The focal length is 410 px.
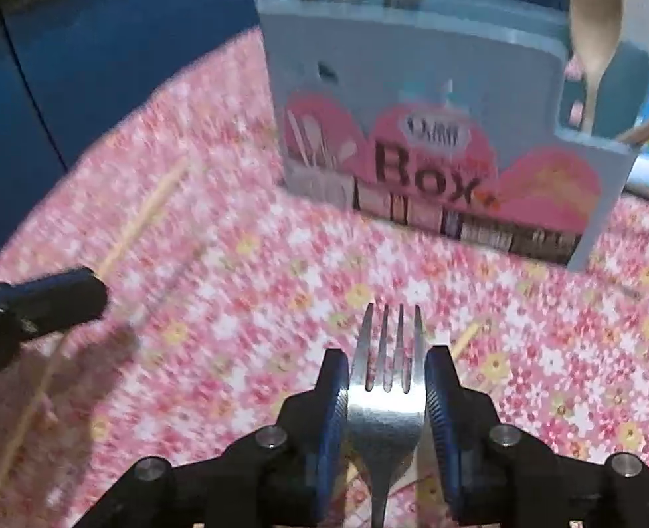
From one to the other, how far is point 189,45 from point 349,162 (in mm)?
494

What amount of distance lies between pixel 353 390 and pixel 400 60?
126 millimetres

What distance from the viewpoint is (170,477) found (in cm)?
7.3

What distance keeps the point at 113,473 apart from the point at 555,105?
241 millimetres

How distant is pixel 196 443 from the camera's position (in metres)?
0.154

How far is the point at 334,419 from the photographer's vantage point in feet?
0.313

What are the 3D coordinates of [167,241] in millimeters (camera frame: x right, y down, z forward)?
(-94, -13, 229)

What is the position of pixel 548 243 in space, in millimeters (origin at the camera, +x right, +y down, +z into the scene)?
(112, -10, 184)

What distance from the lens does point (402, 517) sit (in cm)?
12.8

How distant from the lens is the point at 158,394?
0.554 feet

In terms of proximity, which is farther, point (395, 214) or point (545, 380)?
point (395, 214)

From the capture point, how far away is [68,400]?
170mm

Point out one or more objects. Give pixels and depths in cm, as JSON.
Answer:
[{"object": "wooden spoon", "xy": [596, 21], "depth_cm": 13.5}, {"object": "box", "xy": [436, 128], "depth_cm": 16.3}, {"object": "steel fork", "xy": [388, 394], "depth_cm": 11.6}]

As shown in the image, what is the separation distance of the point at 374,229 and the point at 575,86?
0.444 ft

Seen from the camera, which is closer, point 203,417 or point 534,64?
point 534,64

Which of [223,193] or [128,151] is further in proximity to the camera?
[128,151]

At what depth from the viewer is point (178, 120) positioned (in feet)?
1.060

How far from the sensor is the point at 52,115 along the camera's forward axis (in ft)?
1.601
